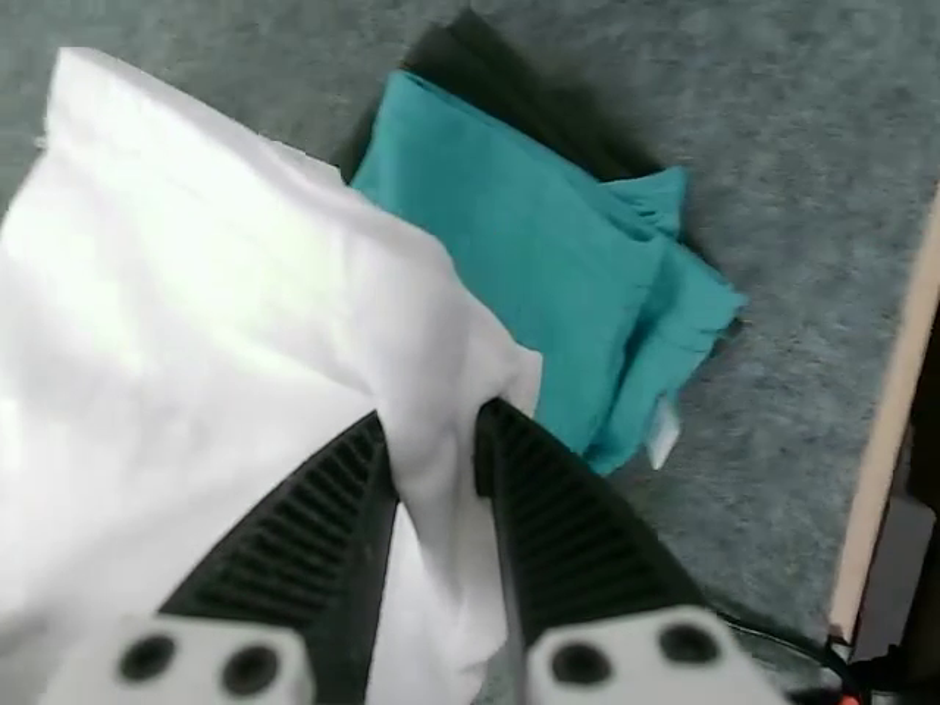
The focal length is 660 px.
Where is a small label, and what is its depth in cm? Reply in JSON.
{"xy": [664, 429], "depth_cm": 24.9}
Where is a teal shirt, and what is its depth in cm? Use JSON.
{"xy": [579, 263], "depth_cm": 23.7}
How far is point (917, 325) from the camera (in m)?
0.233
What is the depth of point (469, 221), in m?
0.245
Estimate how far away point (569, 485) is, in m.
0.107
